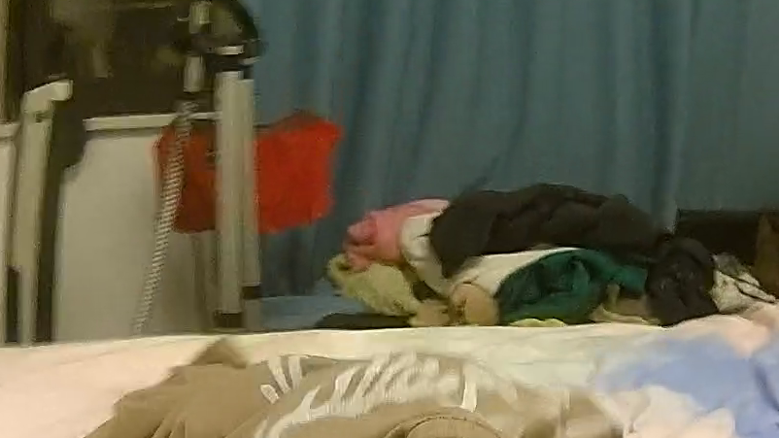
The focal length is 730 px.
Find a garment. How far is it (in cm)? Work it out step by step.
Position in the image: (552, 215)
Endpoints: (428, 232), (651, 218)
Apparent size = sqrt((651 - 428)^2 + (232 - 218)^2) = 223 px
Physical size: about 43.1 cm
Depth = focal length * physical size / apparent size = 730 * 43.1 / 223 = 141.1 cm
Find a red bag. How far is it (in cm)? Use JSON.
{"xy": [298, 145], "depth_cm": 122.4}
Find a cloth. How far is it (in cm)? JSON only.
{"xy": [567, 285], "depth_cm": 125.8}
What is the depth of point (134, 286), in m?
1.604
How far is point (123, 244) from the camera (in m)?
1.599
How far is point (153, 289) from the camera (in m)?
1.532
